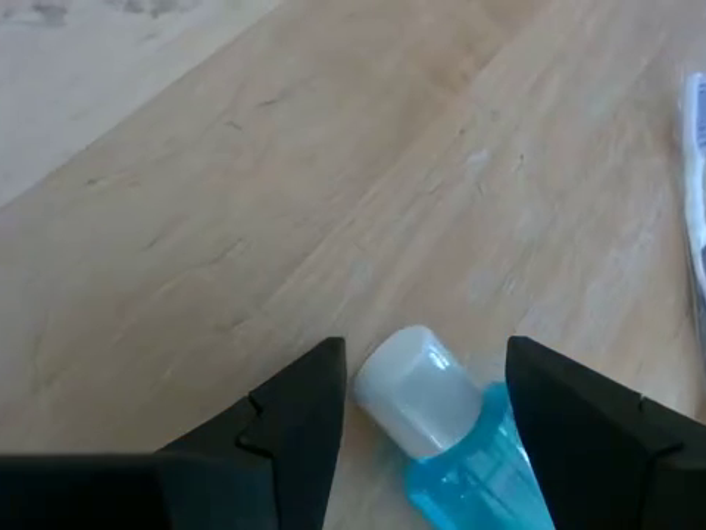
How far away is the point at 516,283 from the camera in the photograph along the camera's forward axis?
134 mm

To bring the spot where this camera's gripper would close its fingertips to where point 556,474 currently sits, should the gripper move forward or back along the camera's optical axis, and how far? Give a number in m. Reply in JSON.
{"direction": "back", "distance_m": 0.029}

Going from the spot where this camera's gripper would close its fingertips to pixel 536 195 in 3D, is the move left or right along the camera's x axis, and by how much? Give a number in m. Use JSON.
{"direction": "right", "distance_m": 0.039}

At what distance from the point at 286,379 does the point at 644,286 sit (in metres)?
0.134

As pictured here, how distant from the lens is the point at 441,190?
128 mm

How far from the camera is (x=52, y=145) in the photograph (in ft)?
0.305

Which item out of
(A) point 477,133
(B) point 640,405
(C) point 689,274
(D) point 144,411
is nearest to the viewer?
(B) point 640,405

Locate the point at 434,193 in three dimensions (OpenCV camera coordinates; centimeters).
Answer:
(2.2, -1.9, 12.7)

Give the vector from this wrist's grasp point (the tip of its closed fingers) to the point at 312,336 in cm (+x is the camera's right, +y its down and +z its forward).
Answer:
(-2.5, -0.4, 0.0)

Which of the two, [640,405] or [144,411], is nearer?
[640,405]

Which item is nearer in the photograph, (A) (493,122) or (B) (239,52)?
(B) (239,52)

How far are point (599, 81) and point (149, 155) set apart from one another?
5.78 inches

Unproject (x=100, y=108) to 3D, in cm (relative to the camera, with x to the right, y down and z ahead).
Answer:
(-5.0, -3.1, 9.7)

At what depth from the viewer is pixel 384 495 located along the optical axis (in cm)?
11.0

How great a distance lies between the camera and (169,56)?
0.104 meters

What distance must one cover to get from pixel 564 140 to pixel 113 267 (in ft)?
0.436

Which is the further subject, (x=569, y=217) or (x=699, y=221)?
(x=699, y=221)

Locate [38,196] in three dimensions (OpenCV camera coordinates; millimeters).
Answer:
(-58, -13, 91)

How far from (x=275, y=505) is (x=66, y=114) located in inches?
3.24

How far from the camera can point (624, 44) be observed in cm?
16.9

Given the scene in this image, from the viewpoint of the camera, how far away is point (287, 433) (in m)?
0.065

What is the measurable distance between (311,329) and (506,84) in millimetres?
95

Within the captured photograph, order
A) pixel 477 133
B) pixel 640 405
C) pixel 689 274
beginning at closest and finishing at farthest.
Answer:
pixel 640 405
pixel 477 133
pixel 689 274

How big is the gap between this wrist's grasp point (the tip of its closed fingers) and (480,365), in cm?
2.5

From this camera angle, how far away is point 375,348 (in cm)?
11.4

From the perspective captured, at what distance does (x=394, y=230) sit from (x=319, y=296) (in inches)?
1.03

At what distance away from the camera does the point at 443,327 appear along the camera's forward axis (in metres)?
0.122
